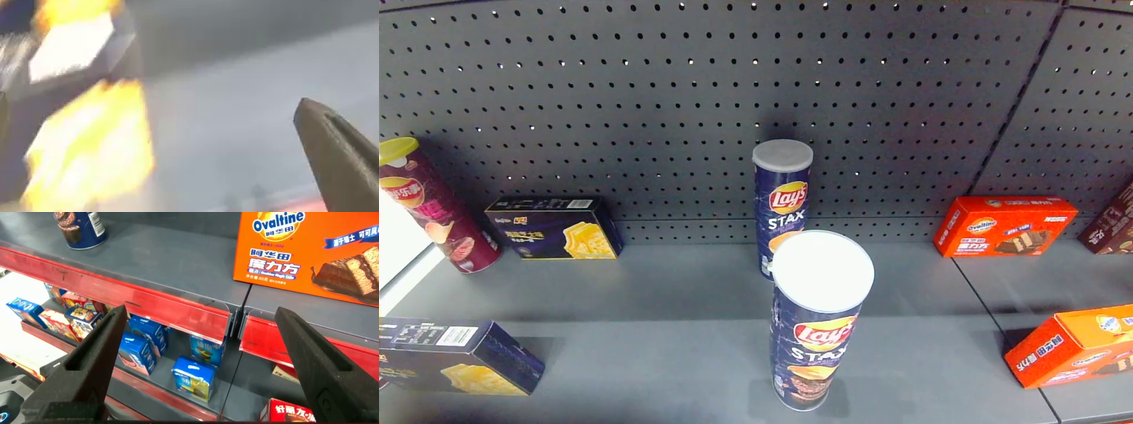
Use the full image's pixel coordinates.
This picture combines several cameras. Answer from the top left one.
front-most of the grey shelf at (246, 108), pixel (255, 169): pixel (255, 169)
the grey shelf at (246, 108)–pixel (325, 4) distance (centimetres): 16.0
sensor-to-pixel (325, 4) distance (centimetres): 38.4
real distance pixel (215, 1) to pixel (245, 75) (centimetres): 11.6
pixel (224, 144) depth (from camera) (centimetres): 26.6
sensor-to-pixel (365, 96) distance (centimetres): 29.7
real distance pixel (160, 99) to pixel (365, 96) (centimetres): 15.0
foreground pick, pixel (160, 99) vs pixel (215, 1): pixel (160, 99)
